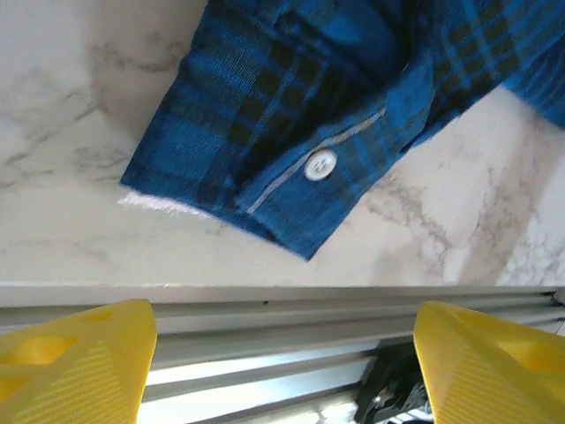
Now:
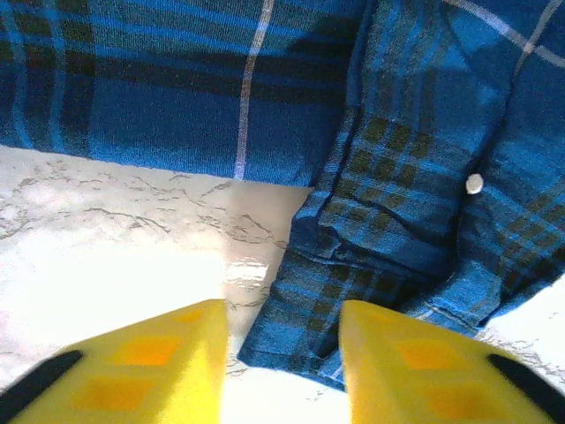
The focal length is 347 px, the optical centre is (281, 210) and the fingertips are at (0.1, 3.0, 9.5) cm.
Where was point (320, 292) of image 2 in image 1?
[253, 82]
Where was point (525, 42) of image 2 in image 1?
out of view
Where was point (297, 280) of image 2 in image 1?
[223, 54]
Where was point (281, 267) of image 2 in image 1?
[201, 27]
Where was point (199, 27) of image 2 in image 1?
out of view
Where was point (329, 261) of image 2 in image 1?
[272, 29]
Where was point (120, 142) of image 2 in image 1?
out of view
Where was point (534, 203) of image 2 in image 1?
[486, 10]
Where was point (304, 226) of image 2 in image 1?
out of view
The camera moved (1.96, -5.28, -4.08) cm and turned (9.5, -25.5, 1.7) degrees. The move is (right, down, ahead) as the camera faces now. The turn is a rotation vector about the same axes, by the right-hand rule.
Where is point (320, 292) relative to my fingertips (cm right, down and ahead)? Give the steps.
In image 1: (253, 82)
Lens distortion: small
Without the rotation = (253, 82) rotated by (-9.5, 25.5, -1.7) degrees = (408, 138)
Disparity in y = 138 - 292 = -154 px
Pixels from centre = 138 - 210 = -72 px
Depth = (focal length * move down - pixels from centre * move ahead) / disparity = (347 * (-5.28) - (-72) * (-4.08)) / (-154) = (-1832.16 - 293.76) / (-154) = -2125.92 / (-154) = 13.8 cm
Right of the camera = (x - centre x) * depth / focal length = (320 - 281) * 13.8 / 347 = 1.6 cm
Down from the camera = (y - centre y) * depth / focal length = (292 - 210) * 13.8 / 347 = 3.3 cm
Offset = (right, down, depth) - fingertips = (1.6, 3.3, 13.8) - (0.1, 3.0, 9.5) = (1.5, 0.3, 4.3) cm
Between the fingers? no
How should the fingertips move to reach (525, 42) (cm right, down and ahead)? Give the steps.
In image 1: out of view, so can't triangulate
Depth by eye ≈ 11.8 cm
Right of the camera = (x - centre x) * depth / focal length = (525 - 281) * 11.8 / 347 = 8.3 cm
Down from the camera = (y - centre y) * depth / focal length = (42 - 210) * 11.8 / 347 = -5.7 cm
Offset = (right, down, depth) - fingertips = (8.3, -5.7, 11.8) - (0.1, 3.0, 9.5) = (8.2, -8.7, 2.3) cm
Between the fingers? no
